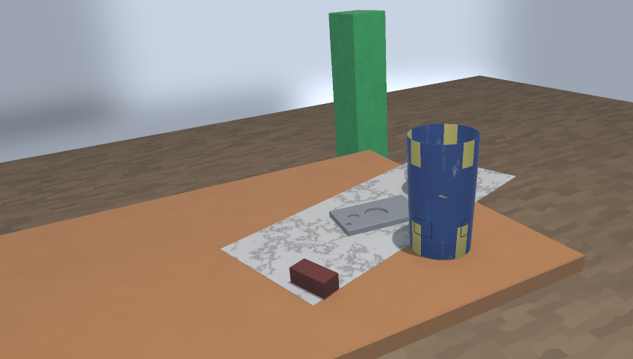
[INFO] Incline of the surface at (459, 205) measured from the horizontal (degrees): 88°
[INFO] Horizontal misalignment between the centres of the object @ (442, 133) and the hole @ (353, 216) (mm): 159 mm
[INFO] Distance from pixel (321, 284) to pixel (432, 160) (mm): 224 mm
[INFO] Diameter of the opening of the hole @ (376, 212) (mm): 42 mm
